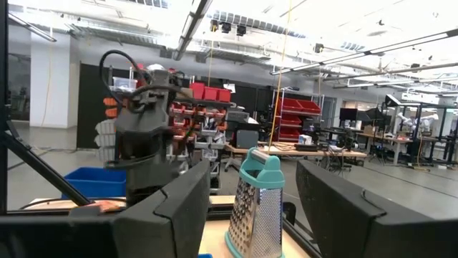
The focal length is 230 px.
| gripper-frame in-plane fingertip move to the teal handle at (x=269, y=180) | right by 74 millimeters and down by 224 millimeters |
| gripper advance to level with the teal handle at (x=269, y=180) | 337 millimeters |
